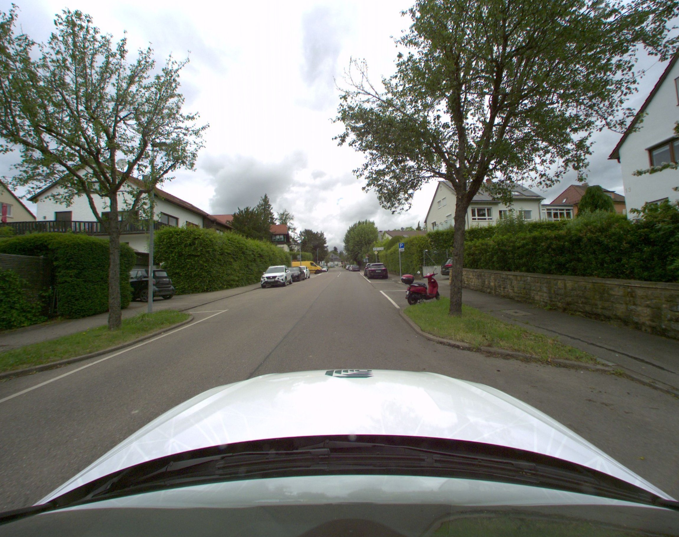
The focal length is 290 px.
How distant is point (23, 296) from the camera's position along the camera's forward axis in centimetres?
847

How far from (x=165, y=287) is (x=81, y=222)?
16.8m

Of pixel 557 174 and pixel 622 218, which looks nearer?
pixel 622 218

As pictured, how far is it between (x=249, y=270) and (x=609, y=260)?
72.4ft

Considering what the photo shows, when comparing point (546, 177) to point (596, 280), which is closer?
point (596, 280)

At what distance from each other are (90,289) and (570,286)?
14.4 m

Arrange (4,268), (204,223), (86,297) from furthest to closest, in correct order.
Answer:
(204,223) > (86,297) > (4,268)

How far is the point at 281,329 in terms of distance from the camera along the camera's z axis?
22.4ft

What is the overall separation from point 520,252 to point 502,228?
15.5 ft

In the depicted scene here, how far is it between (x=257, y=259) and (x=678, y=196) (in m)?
25.1

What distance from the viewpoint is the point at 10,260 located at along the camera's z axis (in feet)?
27.1

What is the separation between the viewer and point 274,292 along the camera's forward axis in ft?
52.4

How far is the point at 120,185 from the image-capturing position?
7225mm

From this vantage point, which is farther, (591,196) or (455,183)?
(591,196)

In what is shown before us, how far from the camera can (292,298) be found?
12670 mm

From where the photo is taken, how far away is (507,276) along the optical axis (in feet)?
32.5

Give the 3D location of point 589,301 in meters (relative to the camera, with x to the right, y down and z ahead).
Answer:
(5.79, 0.76, 6.51)

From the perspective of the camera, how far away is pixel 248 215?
55272 millimetres

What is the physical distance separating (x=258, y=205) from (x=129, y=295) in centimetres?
7215

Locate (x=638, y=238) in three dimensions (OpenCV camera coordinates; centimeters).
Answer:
(599, -58, 558)

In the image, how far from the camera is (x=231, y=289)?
1931 cm

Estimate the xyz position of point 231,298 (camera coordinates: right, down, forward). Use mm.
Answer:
(-5469, 1482, 14599)

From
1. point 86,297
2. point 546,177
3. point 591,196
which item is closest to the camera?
point 546,177
